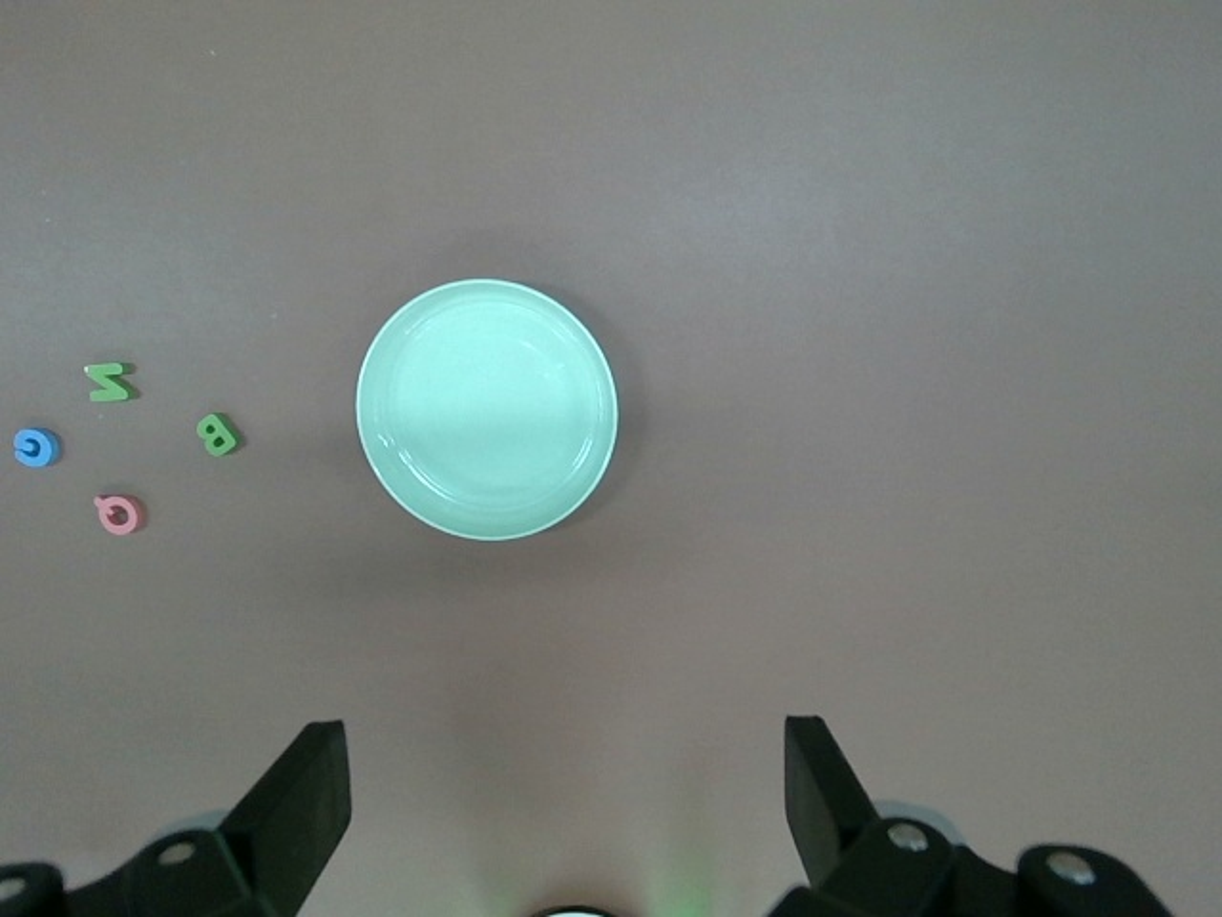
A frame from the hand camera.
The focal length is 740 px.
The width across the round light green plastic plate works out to 19.5 cm.
